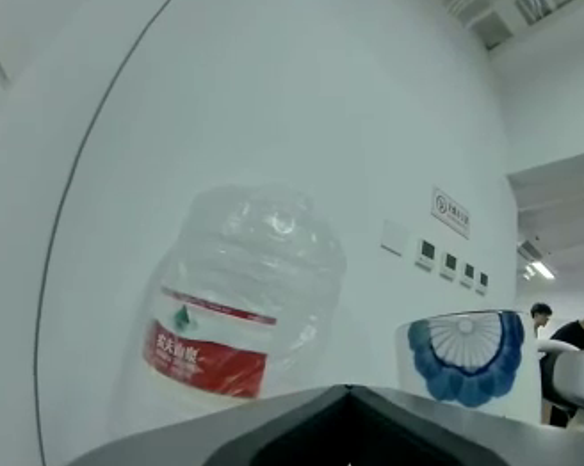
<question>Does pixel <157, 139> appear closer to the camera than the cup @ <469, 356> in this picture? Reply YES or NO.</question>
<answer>NO</answer>
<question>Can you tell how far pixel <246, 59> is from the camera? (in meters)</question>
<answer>0.629 meters</answer>
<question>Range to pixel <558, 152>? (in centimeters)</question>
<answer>95.7 centimeters</answer>
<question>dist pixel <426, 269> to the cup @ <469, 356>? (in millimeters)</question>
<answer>781 millimeters</answer>
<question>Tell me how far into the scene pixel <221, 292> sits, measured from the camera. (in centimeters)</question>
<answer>30.1 centimeters</answer>
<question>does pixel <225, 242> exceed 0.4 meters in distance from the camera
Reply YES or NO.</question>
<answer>NO</answer>
